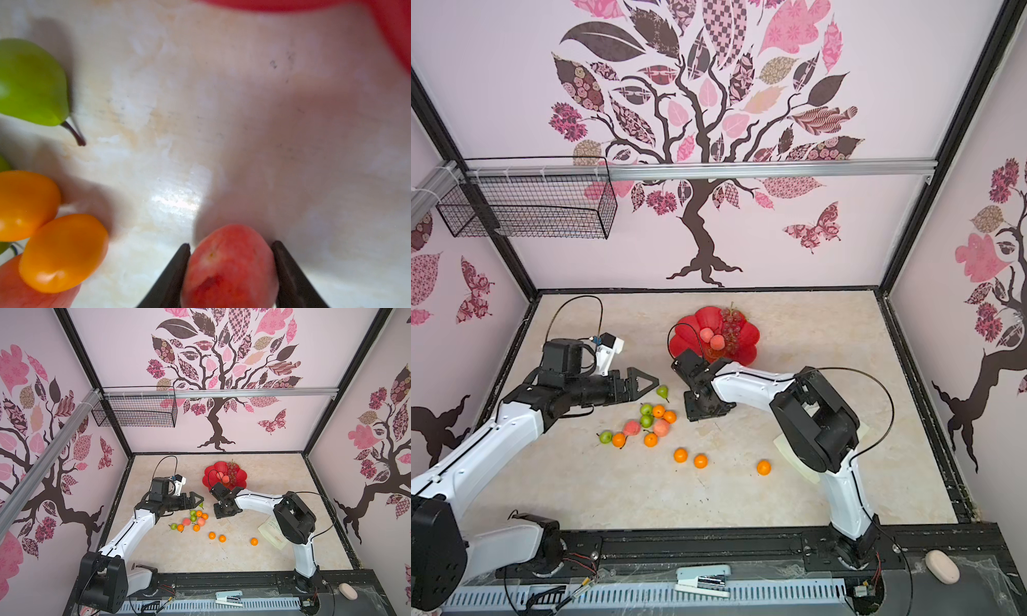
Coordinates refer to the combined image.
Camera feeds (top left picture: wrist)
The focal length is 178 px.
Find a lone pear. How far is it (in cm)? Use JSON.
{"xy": [26, 81], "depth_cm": 7.0}
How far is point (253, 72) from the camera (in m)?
0.081
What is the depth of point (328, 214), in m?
0.090
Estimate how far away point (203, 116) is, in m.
0.087
